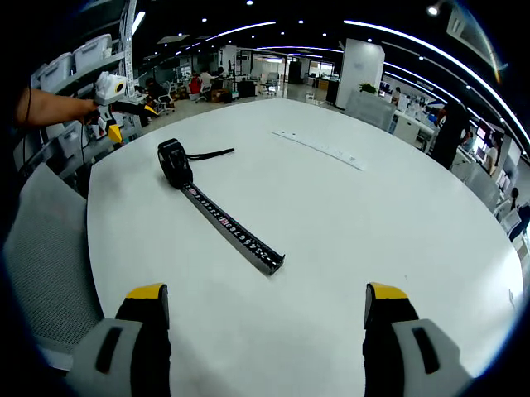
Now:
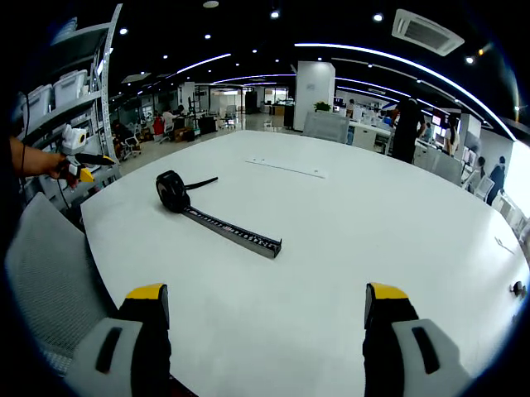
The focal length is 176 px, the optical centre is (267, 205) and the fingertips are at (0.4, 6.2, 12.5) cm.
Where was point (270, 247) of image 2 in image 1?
[270, 259]
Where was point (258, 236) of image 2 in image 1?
[258, 241]
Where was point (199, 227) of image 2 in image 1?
[194, 211]
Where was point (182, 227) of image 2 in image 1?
[178, 207]
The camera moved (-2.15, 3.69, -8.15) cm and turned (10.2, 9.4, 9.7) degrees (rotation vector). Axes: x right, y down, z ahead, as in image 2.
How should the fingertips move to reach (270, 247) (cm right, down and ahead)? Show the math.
Same point in image 1: (270, 259)
Lens distortion: small
With the camera's turn undone = (270, 259) rotated by (-10.2, -9.4, -9.7) degrees = (253, 297)
Disparity in y = 297 − 247 = 50 px
Pixels from centre = 297 − 205 = 92 px
Depth = (focal length × move down − pixels from centre × move ahead) / disparity = (176 × 3.69 − 92 × (-8.15)) / 50 = (649.44 − (-749.8)) / 50 = 1399.24 / 50 = 28.0 cm
Right of the camera = (x − centre x) × depth / focal length = (270 − 267) × 28.0 / 176 = 0.5 cm
Down from the camera = (y − centre y) × depth / focal length = (247 − 205) × 28.0 / 176 = 6.7 cm
Offset = (right, down, depth) − fingertips = (0.5, 6.7, 28.0) − (0.4, 6.2, 12.5) = (0.1, 0.5, 15.5) cm
Between the fingers? no
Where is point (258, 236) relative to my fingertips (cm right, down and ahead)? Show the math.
Same point in image 1: (258, 241)
Lens distortion: small
With the camera's turn undone = (258, 241) rotated by (-10.2, -9.4, -9.7) degrees = (237, 280)
Disparity in y = 280 − 236 = 44 px
Pixels from centre = 280 − 205 = 75 px
Depth = (focal length × move down − pixels from centre × move ahead) / disparity = (176 × 3.69 − 75 × (-8.15)) / 44 = (649.44 − (-611.25)) / 44 = 1260.69 / 44 = 28.7 cm
Right of the camera = (x − centre x) × depth / focal length = (258 − 267) × 28.7 / 176 = -1.5 cm
Down from the camera = (y − centre y) × depth / focal length = (236 − 205) × 28.7 / 176 = 5.1 cm
Offset = (right, down, depth) − fingertips = (-1.5, 5.1, 28.7) − (0.4, 6.2, 12.5) = (-1.9, -1.1, 16.2) cm
Between the fingers? no
